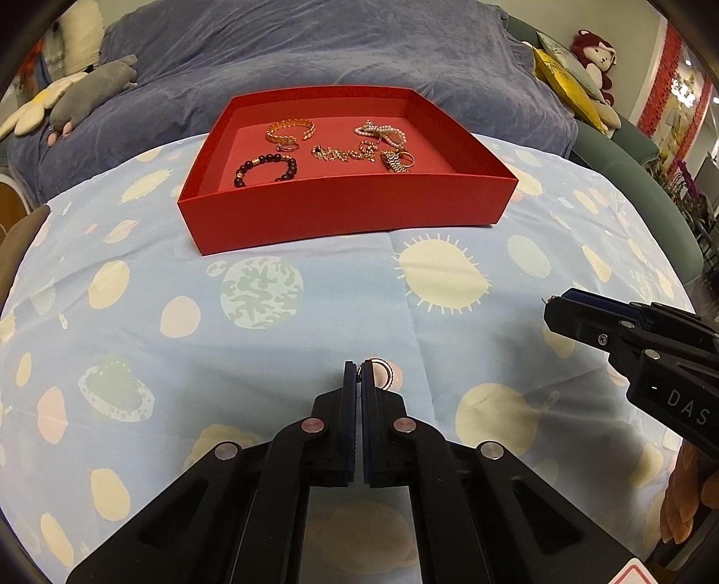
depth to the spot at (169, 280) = 6.2 inches
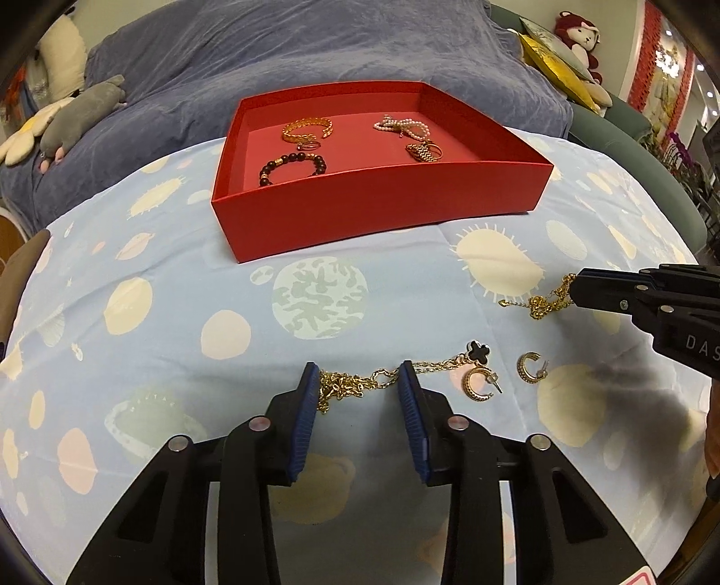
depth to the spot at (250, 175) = 8.7 inches
